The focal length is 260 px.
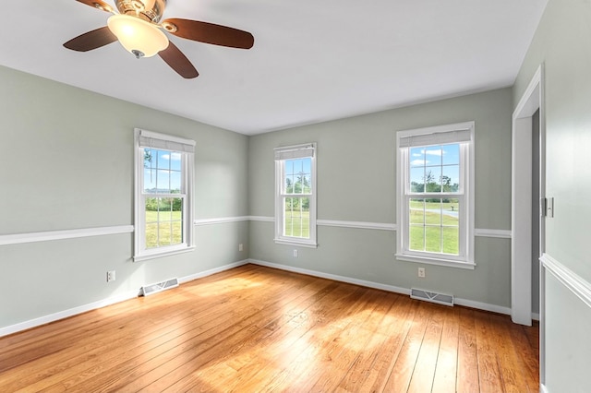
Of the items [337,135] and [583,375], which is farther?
[337,135]

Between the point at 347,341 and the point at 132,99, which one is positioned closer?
the point at 347,341

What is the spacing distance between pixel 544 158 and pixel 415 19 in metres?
1.24

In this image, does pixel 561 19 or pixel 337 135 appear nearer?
pixel 561 19

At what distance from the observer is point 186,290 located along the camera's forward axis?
3592 millimetres

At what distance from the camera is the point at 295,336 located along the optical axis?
241cm

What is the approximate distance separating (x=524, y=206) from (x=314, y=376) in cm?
251

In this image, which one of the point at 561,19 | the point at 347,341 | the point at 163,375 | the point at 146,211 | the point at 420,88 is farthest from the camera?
the point at 146,211

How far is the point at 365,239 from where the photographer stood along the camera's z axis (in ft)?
12.2

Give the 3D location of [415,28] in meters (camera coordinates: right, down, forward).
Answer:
(0.85, -1.20, 1.84)

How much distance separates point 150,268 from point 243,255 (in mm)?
1732

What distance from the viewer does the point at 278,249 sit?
15.4ft

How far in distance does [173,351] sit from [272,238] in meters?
2.71

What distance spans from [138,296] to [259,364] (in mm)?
2212

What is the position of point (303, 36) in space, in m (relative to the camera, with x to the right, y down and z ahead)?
(0.06, -1.20, 1.93)

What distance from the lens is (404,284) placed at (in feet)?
11.2

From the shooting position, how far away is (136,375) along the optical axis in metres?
1.87

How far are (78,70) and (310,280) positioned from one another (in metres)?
3.74

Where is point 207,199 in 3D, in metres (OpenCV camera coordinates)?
(-1.46, 0.05, 4.27)

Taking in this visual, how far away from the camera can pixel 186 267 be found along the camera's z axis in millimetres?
3941

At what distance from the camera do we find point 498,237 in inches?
113

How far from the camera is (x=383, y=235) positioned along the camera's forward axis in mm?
3576

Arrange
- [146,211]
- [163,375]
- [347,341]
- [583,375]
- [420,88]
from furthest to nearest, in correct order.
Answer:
[146,211] > [420,88] > [347,341] > [163,375] > [583,375]
